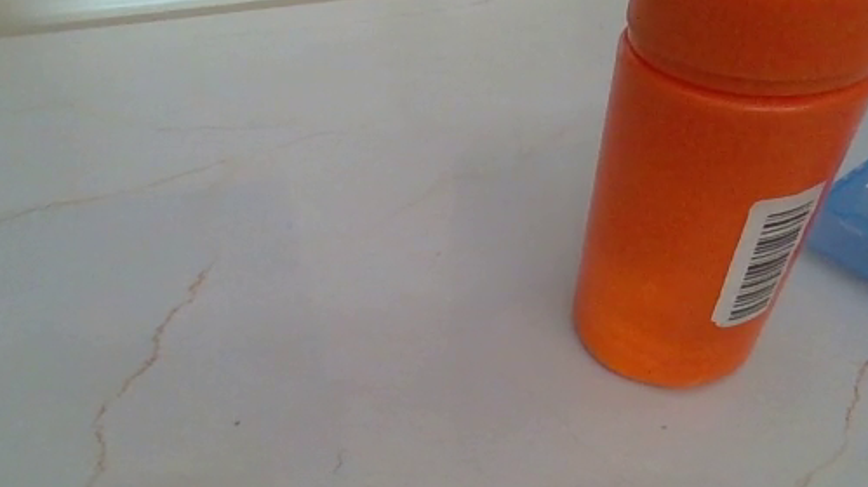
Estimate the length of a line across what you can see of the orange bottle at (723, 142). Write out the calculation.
Real size ~ 4.7 cm
Endpoints: (608, 116), (835, 168)
Apparent size = sqrt((835 - 608)**2 + (168 - 116)**2) = 233 px
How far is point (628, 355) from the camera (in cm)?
18.9
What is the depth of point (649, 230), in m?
0.158
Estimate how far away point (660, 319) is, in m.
0.174
